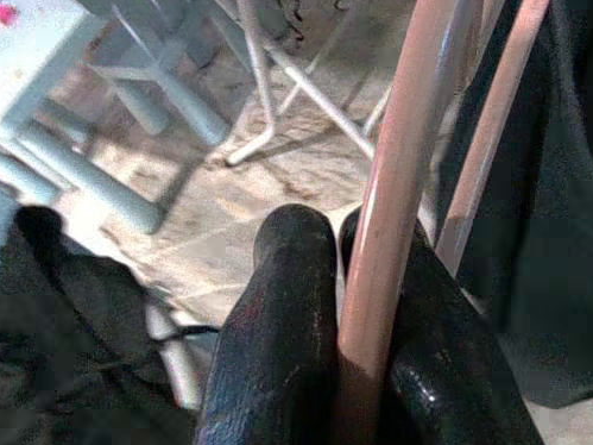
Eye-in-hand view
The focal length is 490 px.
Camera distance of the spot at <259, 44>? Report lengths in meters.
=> Approximately 0.771 metres
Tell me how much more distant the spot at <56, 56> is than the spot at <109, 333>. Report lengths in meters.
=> Approximately 0.601 metres
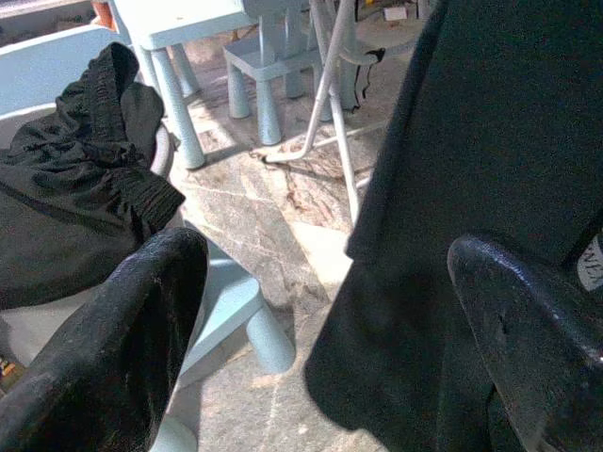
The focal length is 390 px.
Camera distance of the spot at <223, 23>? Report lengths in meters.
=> Approximately 1.108 metres
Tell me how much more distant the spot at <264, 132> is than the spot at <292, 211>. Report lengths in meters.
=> Approximately 0.202 metres
